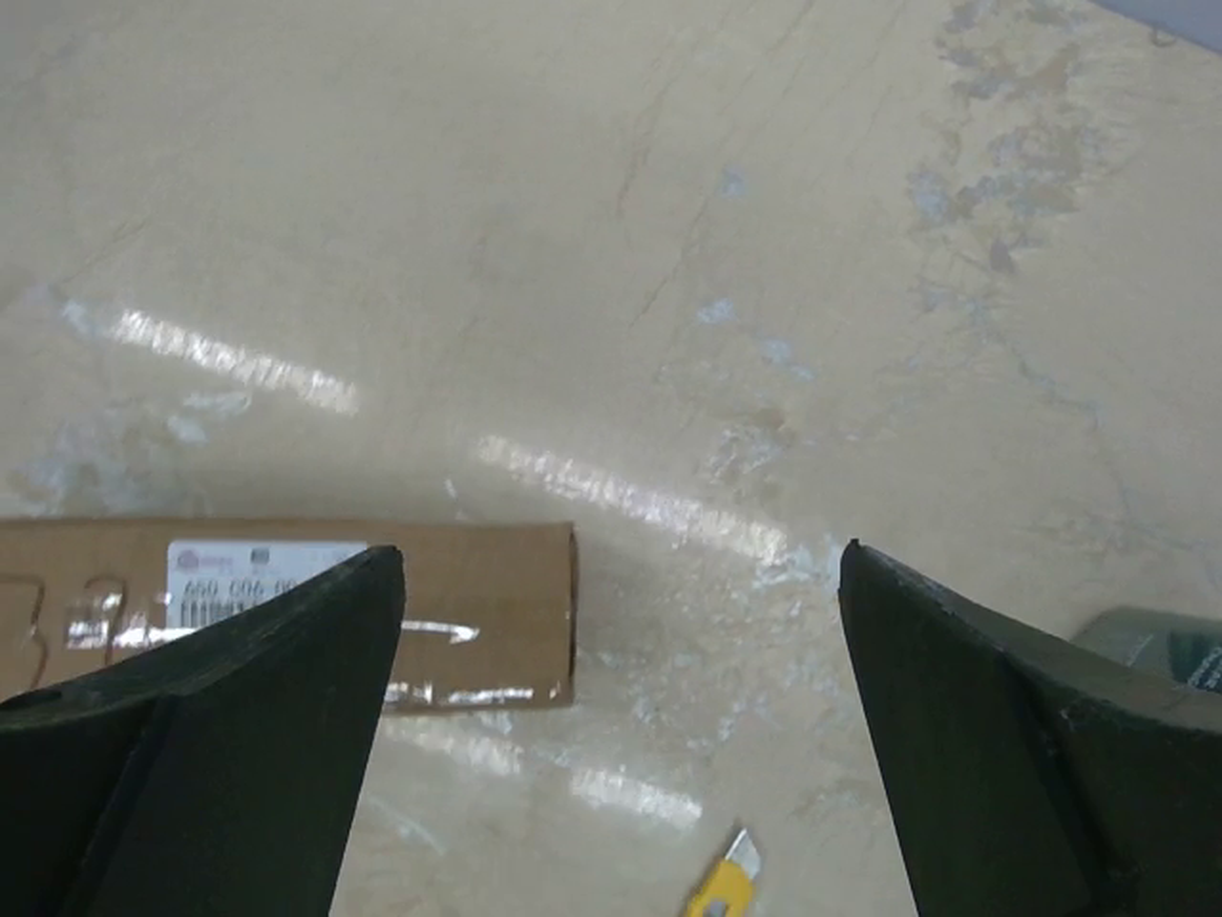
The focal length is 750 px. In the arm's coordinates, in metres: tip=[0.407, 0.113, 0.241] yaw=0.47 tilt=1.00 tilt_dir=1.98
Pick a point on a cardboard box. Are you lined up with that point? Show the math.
Cardboard box: at (86, 597)
Where the gripper would land if it went straight down: (583, 560)
Gap right in the picture ≈ -0.189 m
Gap up in the picture ≈ -0.015 m
Picture right, in the arm's axes = (cos(yaw), sin(yaw)) = (cos(0.47), sin(0.47)) = (0.892, 0.453)
Picture up, in the arm's axes = (-sin(yaw), cos(yaw)) = (-0.453, 0.892)
Move = gap right × picture right + gap up × picture up = -0.189 × (0.892, 0.453) + (-0.015) × (-0.453, 0.892) = (-0.162, -0.099) m
New position = tip + move = (0.407, 0.113) + (-0.162, -0.099) = (0.245, 0.014) m
Length of the move = √((-0.162)² + (-0.099)²) = 0.190 m
Lined up (within 0.02 m)? 0.190 ≥ 0.02, so no
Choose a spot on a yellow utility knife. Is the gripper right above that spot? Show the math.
Yellow utility knife: at (728, 889)
Where the gripper would land if it went straight down: (583, 560)
Gap right in the picture ≈ 0.075 m
Gap up in the picture ≈ -0.161 m
Picture right, in the arm's axes = (cos(yaw), sin(yaw)) = (cos(0.47), sin(0.47)) = (0.892, 0.453)
Picture up, in the arm's axes = (-sin(yaw), cos(yaw)) = (-0.453, 0.892)
Move = gap right × picture right + gap up × picture up = 0.075 × (0.892, 0.453) + (-0.161) × (-0.453, 0.892) = (0.140, -0.110) m
New position = tip + move = (0.407, 0.113) + (0.140, -0.110) = (0.547, 0.003) m
Length of the move = √(0.140² + (-0.110)²) = 0.178 m
Lined up (within 0.02 m)? 0.178 ≥ 0.02, so no
